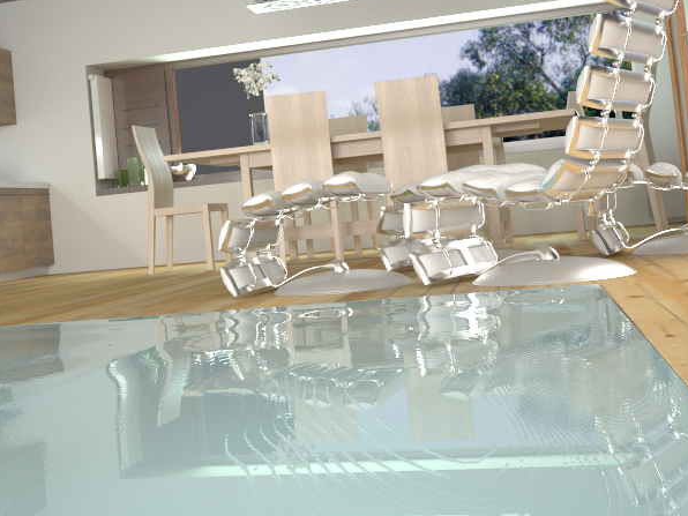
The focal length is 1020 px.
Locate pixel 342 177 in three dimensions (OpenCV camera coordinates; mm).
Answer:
(-7, -292, 3692)

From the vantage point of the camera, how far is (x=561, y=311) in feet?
8.33

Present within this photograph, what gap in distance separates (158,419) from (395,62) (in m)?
7.39

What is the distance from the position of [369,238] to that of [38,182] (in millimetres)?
2866

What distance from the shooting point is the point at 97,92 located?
868 cm

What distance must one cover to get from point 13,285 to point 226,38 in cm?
281

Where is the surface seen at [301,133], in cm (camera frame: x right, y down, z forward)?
(-25, -73, 601)

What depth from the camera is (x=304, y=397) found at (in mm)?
1624

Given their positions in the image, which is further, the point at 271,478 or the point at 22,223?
the point at 22,223

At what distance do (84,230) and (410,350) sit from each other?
7.10 meters

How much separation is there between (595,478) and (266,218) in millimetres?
3152

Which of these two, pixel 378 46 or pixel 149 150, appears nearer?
pixel 149 150

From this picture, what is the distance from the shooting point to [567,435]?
1233mm

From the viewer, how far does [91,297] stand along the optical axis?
190 inches

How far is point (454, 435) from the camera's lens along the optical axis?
1279 millimetres

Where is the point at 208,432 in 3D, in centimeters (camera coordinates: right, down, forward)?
(-19, 24, 141)

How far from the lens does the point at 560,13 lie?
836 cm

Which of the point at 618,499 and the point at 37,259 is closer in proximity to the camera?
the point at 618,499

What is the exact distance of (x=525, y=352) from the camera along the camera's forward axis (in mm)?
1909

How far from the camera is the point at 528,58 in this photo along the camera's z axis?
8.45 metres

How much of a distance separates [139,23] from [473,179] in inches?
229

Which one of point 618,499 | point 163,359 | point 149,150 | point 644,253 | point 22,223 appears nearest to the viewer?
point 618,499

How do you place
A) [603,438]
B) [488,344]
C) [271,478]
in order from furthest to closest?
[488,344]
[603,438]
[271,478]
